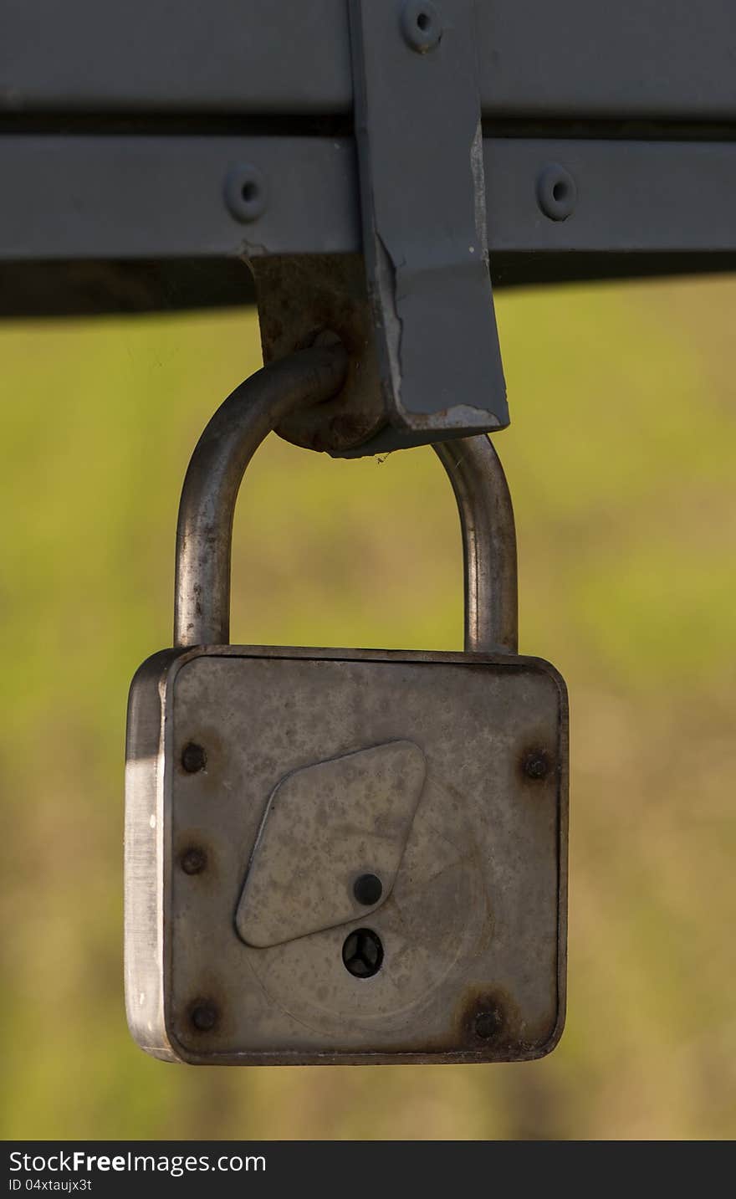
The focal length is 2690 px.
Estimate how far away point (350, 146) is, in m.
0.357
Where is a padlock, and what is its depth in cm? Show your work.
Position in the image: (342, 807)
Endpoints: (309, 351), (361, 1061)
Apparent size = √((361 - 309)² + (1061 - 351)²) = 712 px
Real size ≈ 10.0 cm
Distance from the camera = focal length · real size / apparent size = 2690 · 10.0 / 712 = 37.8 cm
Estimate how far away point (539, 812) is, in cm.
39.5
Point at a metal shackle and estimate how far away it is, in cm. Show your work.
Position in the image: (229, 473)
Endpoints: (186, 479), (514, 542)
Apparent size = √((514 - 186)² + (542 - 479)²) = 334 px
Real size ≈ 4.9 cm
Distance from the camera = focal length · real size / apparent size = 2690 · 4.9 / 334 = 39.5 cm
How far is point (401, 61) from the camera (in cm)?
35.8
